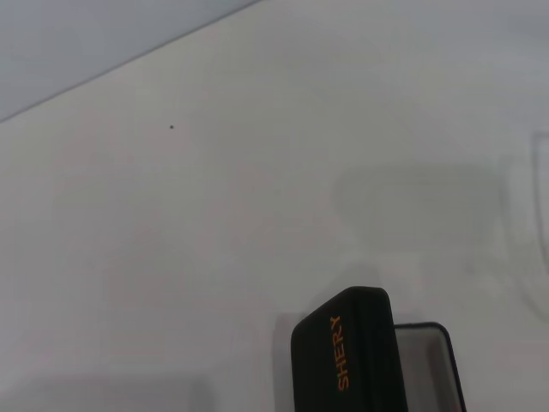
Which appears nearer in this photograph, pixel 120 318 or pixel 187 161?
pixel 120 318

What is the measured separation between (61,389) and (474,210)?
10.19 inches

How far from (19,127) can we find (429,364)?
0.982ft

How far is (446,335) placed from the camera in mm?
283

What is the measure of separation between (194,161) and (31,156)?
4.20 inches

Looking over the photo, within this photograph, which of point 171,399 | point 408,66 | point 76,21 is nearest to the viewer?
point 171,399

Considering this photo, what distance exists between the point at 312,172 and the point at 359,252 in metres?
0.064

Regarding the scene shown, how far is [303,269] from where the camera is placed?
0.307 metres

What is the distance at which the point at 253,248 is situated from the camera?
1.029 ft

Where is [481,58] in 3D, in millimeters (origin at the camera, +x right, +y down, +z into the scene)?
(159, -112, 395)

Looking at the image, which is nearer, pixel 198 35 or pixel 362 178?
pixel 362 178

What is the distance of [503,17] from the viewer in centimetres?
41.8

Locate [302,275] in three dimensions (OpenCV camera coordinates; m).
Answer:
(0.020, 0.039, 0.305)

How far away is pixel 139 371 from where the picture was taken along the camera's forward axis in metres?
0.277

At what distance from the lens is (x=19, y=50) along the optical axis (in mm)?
329

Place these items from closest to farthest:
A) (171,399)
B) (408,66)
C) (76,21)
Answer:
(171,399), (76,21), (408,66)

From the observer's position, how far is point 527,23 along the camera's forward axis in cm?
41.5

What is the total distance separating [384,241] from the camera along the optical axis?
1.039ft

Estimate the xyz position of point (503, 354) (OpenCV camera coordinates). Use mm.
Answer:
(126, 79, 283)

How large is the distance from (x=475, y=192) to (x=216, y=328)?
18.4 cm

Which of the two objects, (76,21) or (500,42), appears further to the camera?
(500,42)

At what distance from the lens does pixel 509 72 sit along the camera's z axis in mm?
389

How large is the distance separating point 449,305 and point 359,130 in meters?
0.131
